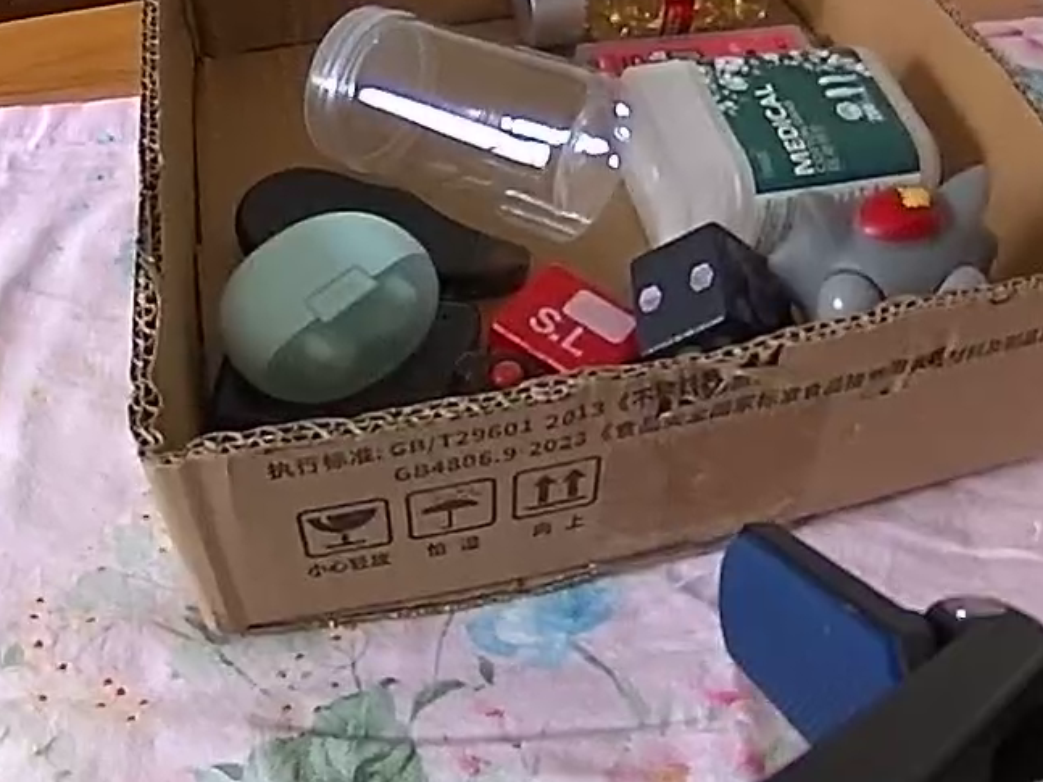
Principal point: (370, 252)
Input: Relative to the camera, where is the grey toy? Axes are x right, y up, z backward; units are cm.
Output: 12.8, 0.1, -26.1
